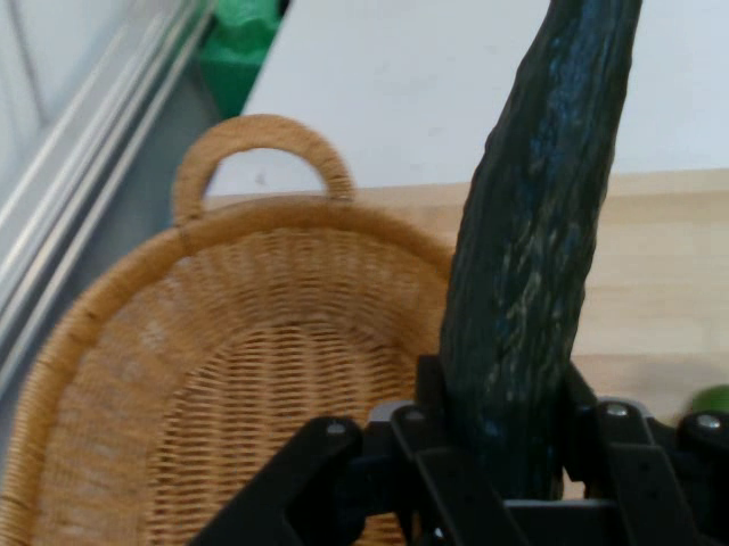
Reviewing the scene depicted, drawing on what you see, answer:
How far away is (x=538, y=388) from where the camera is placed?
0.151 metres

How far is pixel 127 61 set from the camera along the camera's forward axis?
2.218ft

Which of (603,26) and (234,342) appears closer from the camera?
(603,26)

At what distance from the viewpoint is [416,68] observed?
0.598 meters

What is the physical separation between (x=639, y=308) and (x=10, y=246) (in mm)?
472

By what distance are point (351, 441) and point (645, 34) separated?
1.853ft

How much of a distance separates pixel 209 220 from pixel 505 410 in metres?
0.289

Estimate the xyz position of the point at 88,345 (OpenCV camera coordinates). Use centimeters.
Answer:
(-15.4, 4.1, 38.6)

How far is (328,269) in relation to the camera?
0.432 metres

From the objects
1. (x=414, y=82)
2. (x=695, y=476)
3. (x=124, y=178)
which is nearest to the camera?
(x=695, y=476)

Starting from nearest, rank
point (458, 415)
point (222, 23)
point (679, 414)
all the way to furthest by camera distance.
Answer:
point (458, 415)
point (679, 414)
point (222, 23)

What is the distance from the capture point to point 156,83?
0.708 metres

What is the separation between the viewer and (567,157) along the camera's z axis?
146 millimetres

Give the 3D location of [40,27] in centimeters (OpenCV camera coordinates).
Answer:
(-29.1, -22.0, 62.3)

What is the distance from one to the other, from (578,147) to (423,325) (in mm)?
271

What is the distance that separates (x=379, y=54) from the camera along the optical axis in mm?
616

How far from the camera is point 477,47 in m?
0.604

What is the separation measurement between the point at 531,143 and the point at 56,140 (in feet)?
1.880

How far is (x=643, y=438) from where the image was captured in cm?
12.5

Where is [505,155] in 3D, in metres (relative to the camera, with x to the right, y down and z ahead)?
(0.031, -0.026, 0.151)

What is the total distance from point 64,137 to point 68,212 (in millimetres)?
88

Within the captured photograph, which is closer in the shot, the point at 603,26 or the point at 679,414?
the point at 603,26

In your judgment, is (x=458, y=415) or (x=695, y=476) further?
(x=458, y=415)
